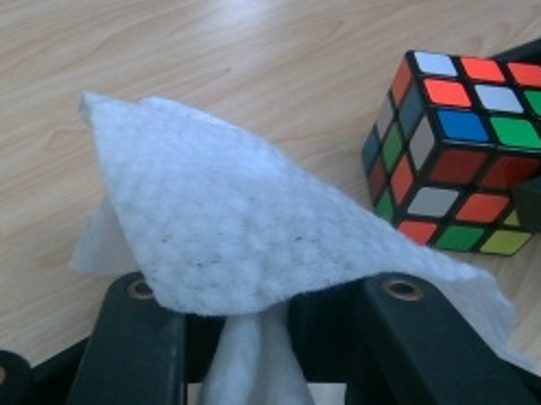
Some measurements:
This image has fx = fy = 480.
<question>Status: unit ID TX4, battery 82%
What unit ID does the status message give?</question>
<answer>TX4</answer>
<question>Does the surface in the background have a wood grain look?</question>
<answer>Yes, it has a light wood grain look.</answer>
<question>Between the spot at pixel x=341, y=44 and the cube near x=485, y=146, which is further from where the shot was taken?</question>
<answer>Checking the cube near x=485, y=146 against the spot at pixel x=341, y=44, the farther from the camera turns out to be the spot at pixel x=341, y=44.</answer>
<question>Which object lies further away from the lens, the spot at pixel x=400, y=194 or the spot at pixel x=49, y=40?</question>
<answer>Between the spot at pixel x=400, y=194 and the spot at pixel x=49, y=40, the more distant from the lens is the spot at pixel x=49, y=40.</answer>
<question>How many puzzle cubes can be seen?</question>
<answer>Just one.</answer>
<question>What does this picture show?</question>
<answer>A black gripper holds a white textured cloth or wipe above a light wooden surface, with a colorful puzzle cube off to the right.</answer>
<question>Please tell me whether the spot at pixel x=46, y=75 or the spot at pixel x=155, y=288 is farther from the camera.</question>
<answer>As for the spot at pixel x=46, y=75 and the spot at pixel x=155, y=288, the farther away is the spot at pixel x=46, y=75.</answer>
